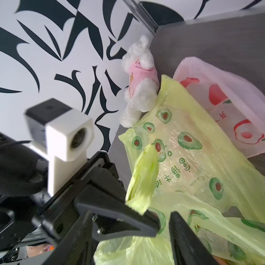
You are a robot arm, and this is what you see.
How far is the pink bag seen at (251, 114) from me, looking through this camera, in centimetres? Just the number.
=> 28.0
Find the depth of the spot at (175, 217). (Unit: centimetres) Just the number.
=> 8.3
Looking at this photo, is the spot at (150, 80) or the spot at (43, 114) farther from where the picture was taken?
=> spot at (150, 80)
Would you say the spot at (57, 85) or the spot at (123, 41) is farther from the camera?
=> spot at (123, 41)
